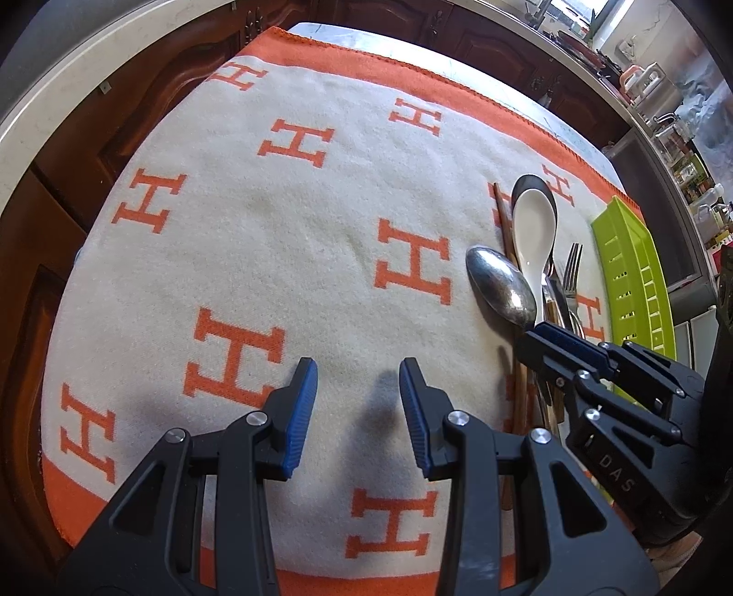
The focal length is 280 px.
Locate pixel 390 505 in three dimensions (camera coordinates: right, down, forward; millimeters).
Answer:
(15, 105, 106)

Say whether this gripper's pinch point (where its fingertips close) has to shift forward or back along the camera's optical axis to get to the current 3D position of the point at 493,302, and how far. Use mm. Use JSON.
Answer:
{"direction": "forward", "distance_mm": 20}

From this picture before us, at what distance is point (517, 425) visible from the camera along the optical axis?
0.13 m

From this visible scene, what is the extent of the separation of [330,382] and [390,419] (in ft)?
0.11

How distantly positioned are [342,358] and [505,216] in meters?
0.15

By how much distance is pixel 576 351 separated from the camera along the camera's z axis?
117 mm

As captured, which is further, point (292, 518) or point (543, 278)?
point (543, 278)

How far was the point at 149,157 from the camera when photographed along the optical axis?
5.51 inches

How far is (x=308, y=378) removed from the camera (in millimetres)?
104

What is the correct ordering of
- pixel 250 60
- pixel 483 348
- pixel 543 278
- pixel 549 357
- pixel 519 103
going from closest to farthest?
pixel 549 357, pixel 483 348, pixel 543 278, pixel 250 60, pixel 519 103

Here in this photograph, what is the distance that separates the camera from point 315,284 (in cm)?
13.8

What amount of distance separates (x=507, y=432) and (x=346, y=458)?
0.307 feet

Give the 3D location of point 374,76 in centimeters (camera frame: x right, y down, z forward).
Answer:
(1.6, -21.0, 22.2)

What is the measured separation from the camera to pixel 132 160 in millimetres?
136

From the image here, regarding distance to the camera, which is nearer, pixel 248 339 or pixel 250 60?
pixel 248 339

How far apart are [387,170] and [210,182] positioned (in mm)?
114

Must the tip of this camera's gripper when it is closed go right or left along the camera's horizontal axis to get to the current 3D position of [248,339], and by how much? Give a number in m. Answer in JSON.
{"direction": "left", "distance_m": 0.051}

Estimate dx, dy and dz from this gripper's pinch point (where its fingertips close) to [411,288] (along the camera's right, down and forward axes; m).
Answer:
(0.028, -0.035, 0.018)

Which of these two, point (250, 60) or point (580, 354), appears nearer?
point (580, 354)

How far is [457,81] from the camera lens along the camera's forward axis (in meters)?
0.28

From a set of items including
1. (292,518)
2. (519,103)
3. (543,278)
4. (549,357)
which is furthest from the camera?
(519,103)

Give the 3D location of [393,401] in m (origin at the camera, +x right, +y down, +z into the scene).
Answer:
(0.016, 0.054, 0.126)

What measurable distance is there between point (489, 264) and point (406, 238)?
0.05 m

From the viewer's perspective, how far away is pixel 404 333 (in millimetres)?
139

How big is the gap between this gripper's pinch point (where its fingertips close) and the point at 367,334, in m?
0.01

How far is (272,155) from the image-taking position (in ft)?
0.53

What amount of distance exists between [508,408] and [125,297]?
0.22 metres
